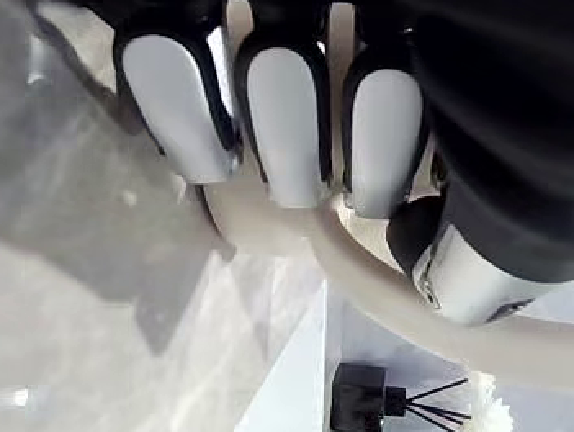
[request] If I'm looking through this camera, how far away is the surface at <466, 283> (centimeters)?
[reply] around 8.7 cm
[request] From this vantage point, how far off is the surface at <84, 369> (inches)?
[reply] around 4.5 in
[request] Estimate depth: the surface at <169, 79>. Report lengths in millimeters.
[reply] around 96 mm
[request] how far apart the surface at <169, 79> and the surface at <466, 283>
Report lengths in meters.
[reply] around 0.067 m
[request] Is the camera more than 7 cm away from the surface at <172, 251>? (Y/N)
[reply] Y
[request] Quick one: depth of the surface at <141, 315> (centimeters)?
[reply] around 13.0 cm
